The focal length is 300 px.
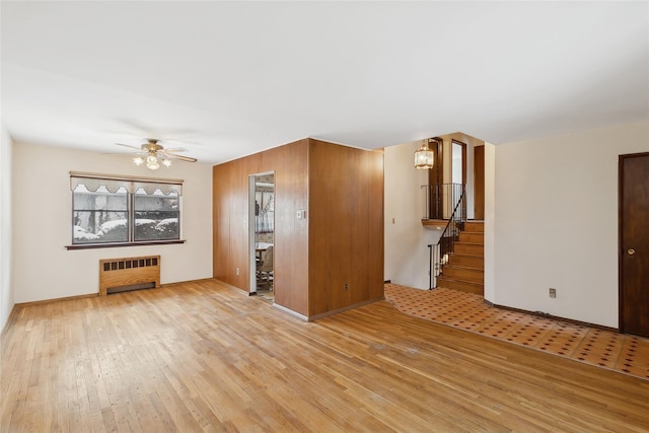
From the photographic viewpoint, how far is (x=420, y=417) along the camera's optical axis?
2277mm

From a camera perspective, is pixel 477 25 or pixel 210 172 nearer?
pixel 477 25

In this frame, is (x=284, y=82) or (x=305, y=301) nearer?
(x=284, y=82)

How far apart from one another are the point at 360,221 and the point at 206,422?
353cm

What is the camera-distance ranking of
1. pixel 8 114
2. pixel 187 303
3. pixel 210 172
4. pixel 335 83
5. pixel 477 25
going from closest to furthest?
pixel 477 25, pixel 335 83, pixel 8 114, pixel 187 303, pixel 210 172

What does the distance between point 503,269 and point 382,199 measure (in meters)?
2.25

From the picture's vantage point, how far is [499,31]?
186 centimetres

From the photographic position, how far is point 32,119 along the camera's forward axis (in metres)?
3.63

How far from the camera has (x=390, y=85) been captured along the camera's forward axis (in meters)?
2.61

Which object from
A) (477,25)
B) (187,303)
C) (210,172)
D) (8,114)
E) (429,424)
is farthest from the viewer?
(210,172)

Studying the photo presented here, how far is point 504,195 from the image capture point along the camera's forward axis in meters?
4.86

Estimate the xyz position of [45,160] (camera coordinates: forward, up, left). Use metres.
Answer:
(5.16, 0.95, 4.75)

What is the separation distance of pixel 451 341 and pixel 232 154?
186 inches

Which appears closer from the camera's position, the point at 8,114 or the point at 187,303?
the point at 8,114

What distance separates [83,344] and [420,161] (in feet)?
20.4

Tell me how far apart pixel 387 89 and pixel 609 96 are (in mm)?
2154

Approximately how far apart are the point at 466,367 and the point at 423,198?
5.57 m

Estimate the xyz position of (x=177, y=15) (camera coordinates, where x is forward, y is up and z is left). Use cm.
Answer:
(172, 113, 83)

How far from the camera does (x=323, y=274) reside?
455cm

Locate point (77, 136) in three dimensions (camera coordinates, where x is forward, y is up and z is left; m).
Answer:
(4.42, 1.17, 3.60)

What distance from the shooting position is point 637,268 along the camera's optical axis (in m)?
3.77

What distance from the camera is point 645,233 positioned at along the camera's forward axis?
3.73 m

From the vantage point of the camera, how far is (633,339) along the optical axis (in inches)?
145
